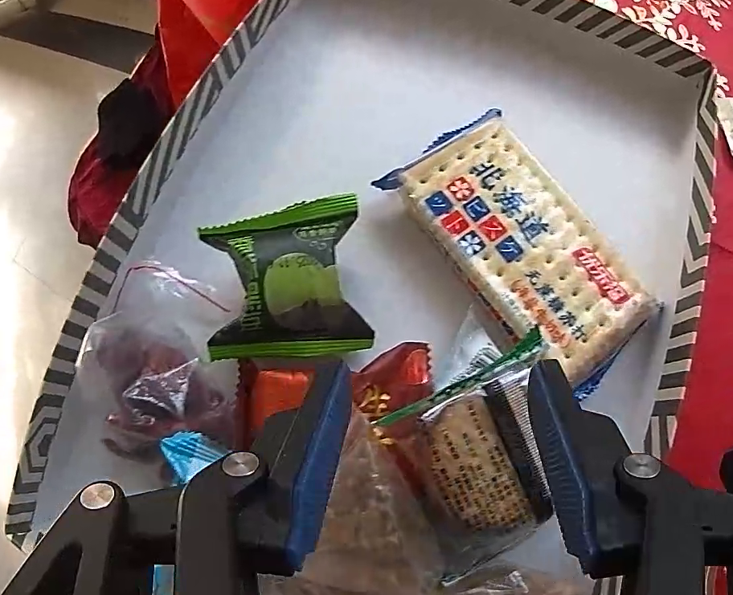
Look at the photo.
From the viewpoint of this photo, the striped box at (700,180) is 18.3 cm away.
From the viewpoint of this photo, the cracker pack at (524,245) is 18.4 cm away.
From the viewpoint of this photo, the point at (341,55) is 23.1 cm away.
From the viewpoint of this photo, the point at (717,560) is 6.0 cm away.
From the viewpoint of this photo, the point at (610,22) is 19.9 cm away.
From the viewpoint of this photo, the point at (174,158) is 19.6 cm away.
